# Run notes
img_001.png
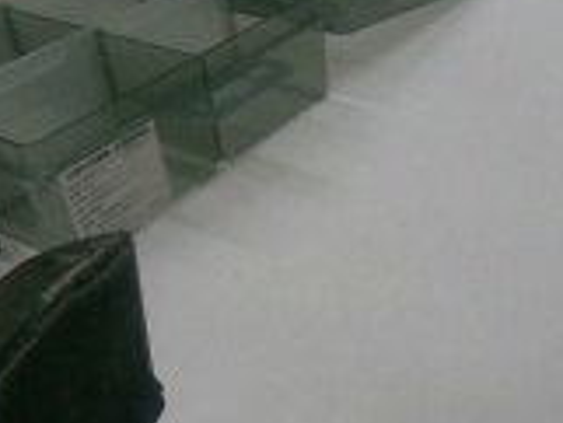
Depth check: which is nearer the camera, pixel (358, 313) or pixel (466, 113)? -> pixel (358, 313)
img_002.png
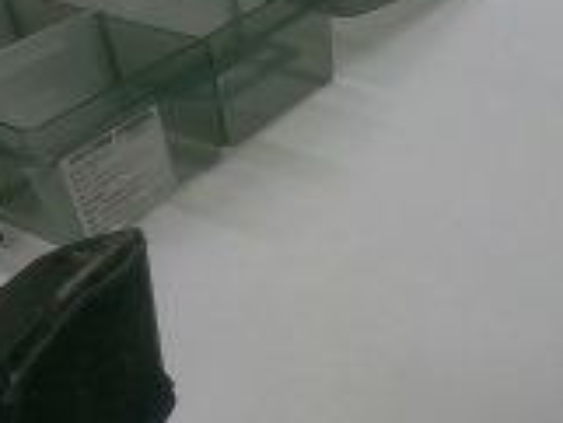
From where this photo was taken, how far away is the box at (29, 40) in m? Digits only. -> 0.250
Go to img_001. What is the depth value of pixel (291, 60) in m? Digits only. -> 0.279
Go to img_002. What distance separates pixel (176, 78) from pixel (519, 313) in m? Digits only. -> 0.119
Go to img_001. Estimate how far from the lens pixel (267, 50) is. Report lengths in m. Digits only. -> 0.266
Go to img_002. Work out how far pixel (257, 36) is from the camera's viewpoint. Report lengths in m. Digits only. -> 0.255
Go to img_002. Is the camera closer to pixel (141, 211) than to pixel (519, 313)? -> No.
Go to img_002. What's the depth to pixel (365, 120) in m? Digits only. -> 0.273
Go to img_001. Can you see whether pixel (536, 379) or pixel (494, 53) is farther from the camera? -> pixel (494, 53)
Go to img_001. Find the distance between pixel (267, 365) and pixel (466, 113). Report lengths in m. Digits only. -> 0.138
